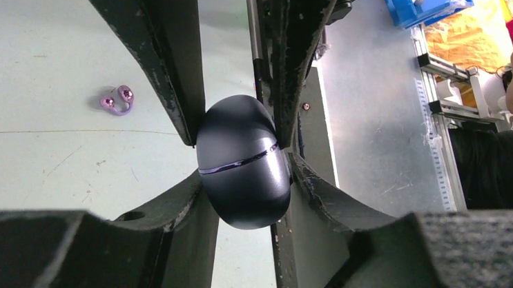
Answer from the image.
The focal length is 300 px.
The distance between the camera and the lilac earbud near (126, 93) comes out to 28.3 centimeters.
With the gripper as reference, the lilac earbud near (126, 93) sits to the left.
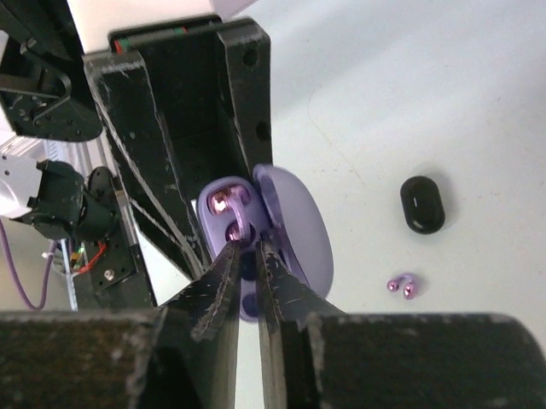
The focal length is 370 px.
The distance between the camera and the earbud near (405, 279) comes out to 39.2 centimeters.
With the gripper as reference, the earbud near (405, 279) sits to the right.
